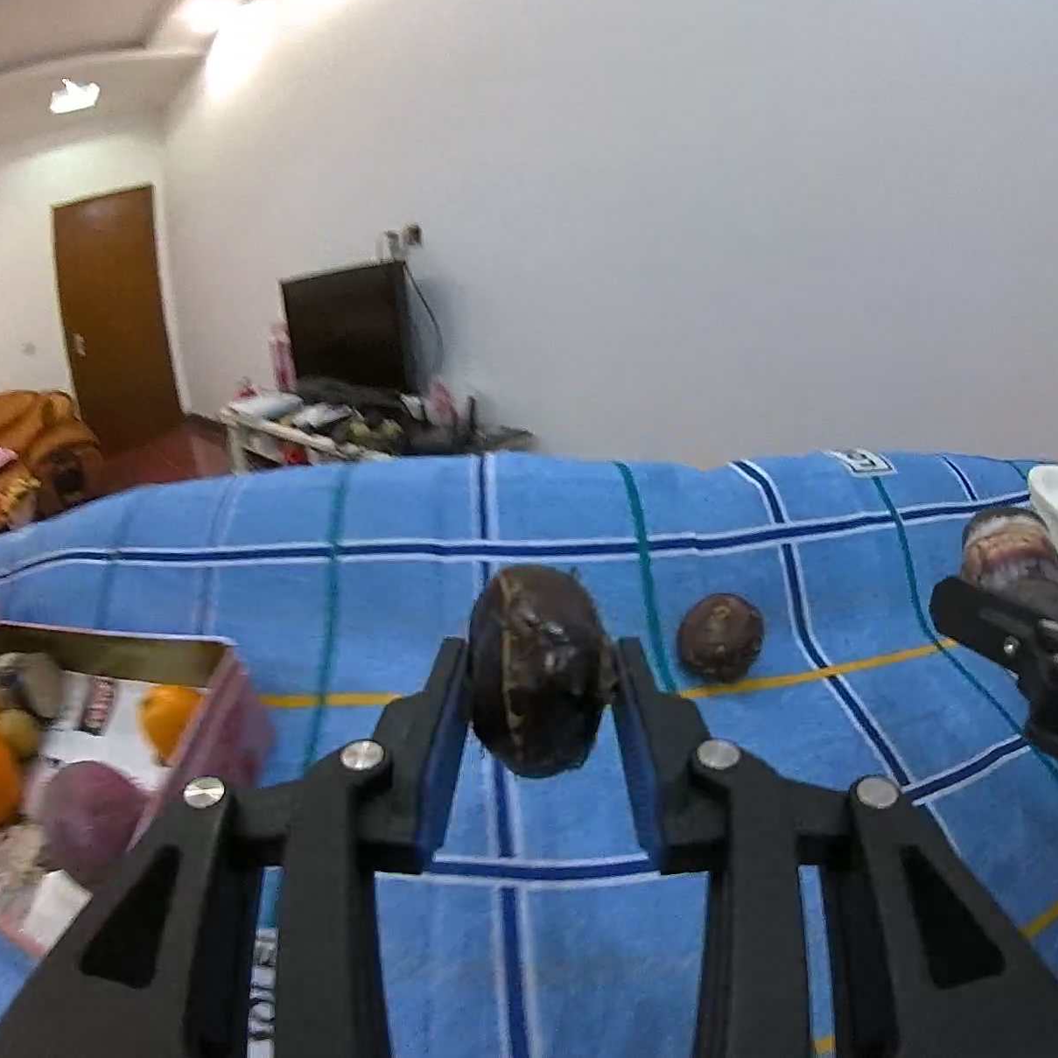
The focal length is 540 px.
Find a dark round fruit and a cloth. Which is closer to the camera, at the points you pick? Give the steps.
Dark round fruit: pixel (538, 645), depth ≈ 9.8 cm
Cloth: pixel (538, 941), depth ≈ 12.2 cm
Compare the depths: 9.8 < 12.2
Answer: dark round fruit
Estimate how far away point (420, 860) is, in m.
0.06
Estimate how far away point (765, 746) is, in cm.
18.7
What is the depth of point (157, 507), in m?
0.28
